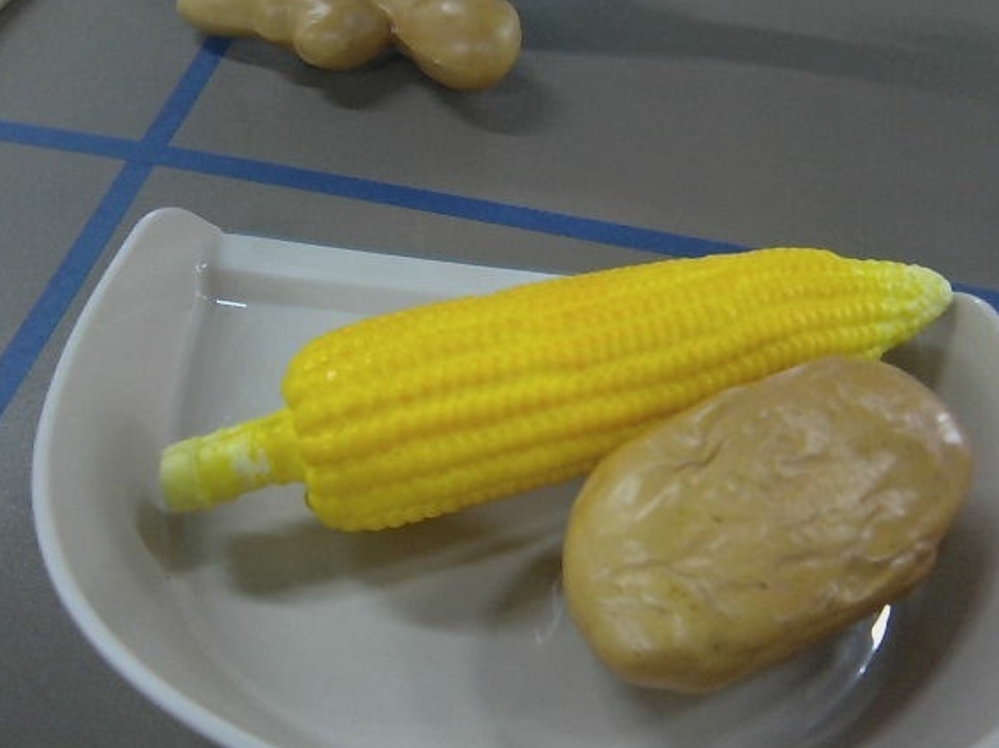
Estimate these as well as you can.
Between saying the brown potato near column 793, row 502 is on the photo's right and saying it is on the photo's left, which is accurate, the first or the second? -> The first
If a scanner read the photo column by column starting from the right, which would it reach first: the brown potato or the yellow corn cob? -> The brown potato
If a depth cutoff kept only the closer of the yellow corn cob and the tan ginger root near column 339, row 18, would the yellow corn cob be kept? -> Yes
